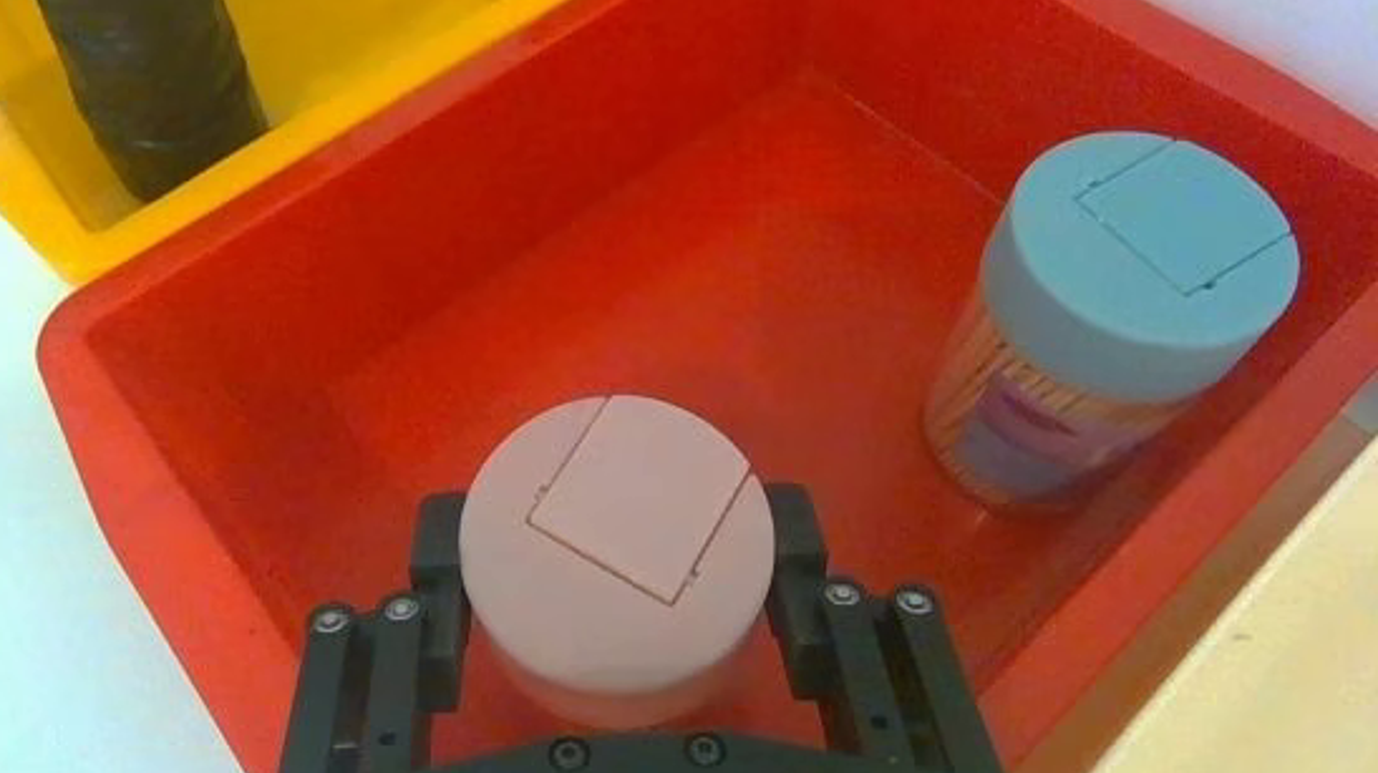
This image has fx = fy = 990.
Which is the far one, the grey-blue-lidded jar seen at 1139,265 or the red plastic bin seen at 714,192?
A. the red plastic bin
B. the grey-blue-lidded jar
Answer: A.
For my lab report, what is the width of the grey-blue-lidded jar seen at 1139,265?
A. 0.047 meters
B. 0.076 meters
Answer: A.
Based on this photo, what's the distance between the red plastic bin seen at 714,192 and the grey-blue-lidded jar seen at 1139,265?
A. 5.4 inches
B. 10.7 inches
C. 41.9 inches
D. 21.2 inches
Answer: A.
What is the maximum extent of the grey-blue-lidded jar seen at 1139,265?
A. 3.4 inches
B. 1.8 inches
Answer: A.
